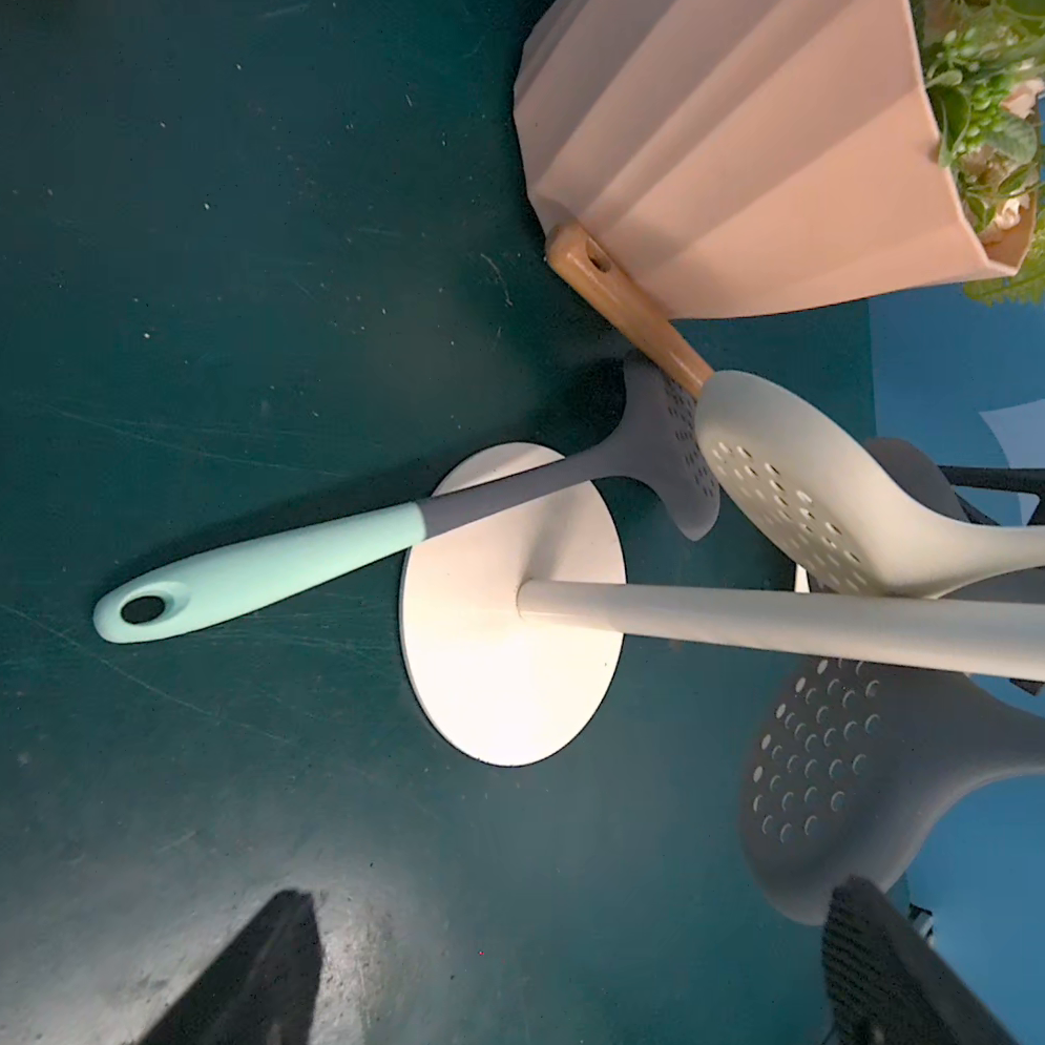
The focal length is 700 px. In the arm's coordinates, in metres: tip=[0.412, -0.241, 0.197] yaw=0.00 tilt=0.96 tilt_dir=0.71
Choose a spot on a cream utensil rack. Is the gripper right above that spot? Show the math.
Cream utensil rack: at (503, 609)
Going straight down, the gripper lands at: (141, 720)
Error right in the picture: about 0.142 m
Error up in the picture: about 0.026 m
Picture right, in the arm's axes = (cos(yaw), sin(yaw)) = (cos(0.00), sin(0.00)) = (1.000, 0.000)
Picture up, in the arm's axes = (-sin(yaw), cos(yaw)) = (0.000, 1.000)
Move = error right * picture right + error up * picture up = 0.142 * (1.000, 0.000) + 0.026 * (0.000, 1.000) = (0.142, 0.026) m
Goal = tip + move = (0.412, -0.241) + (0.142, 0.026) = (0.554, -0.215) m
Distance to move = sqrt(0.142^2 + 0.026^2) = 0.144 m
Lined up (within 0.02 m)? 0.144 >= 0.02, so no
